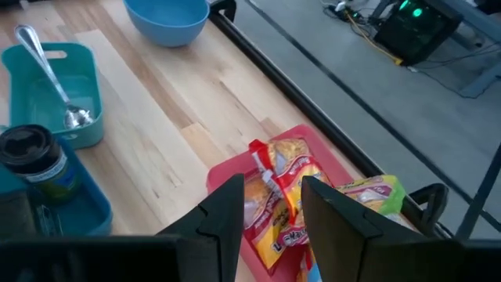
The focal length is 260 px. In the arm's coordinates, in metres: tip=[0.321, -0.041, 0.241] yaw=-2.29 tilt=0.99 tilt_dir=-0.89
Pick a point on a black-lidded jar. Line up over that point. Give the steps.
Black-lidded jar: pixel (34, 157)
Where the gripper would land: (207, 272)
Offset right in the picture ≈ -0.177 m
Offset up in the picture ≈ 0.073 m
Picture right, in the arm's axes = (cos(yaw), sin(yaw)) = (cos(-2.29), sin(-2.29)) = (-0.659, -0.752)
Picture up, in the arm's axes = (-sin(yaw), cos(yaw)) = (0.752, -0.659)
Move = offset right * picture right + offset up * picture up = -0.177 * (-0.659, -0.752) + 0.073 * (0.752, -0.659) = (0.172, 0.085) m
Target = tip + move = (0.321, -0.041) + (0.172, 0.085) = (0.493, 0.044) m
Distance to move = sqrt(0.172^2 + 0.085^2) = 0.192 m
Lined up already (within 0.02 m)? 0.192 >= 0.02, so no
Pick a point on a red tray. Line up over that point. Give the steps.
Red tray: pixel (240, 164)
Where the gripper would land: (207, 272)
Offset right in the picture ≈ 0.026 m
Offset up in the picture ≈ 0.122 m
Picture right, in the arm's axes = (cos(yaw), sin(yaw)) = (cos(-2.29), sin(-2.29)) = (-0.659, -0.752)
Picture up, in the arm's axes = (-sin(yaw), cos(yaw)) = (0.752, -0.659)
Move = offset right * picture right + offset up * picture up = 0.026 * (-0.659, -0.752) + 0.122 * (0.752, -0.659) = (0.075, -0.100) m
Target = tip + move = (0.321, -0.041) + (0.075, -0.100) = (0.396, -0.141) m
Distance to move = sqrt(0.075^2 + (-0.100)^2) = 0.125 m
Lined up already (within 0.02 m)? 0.125 >= 0.02, so no
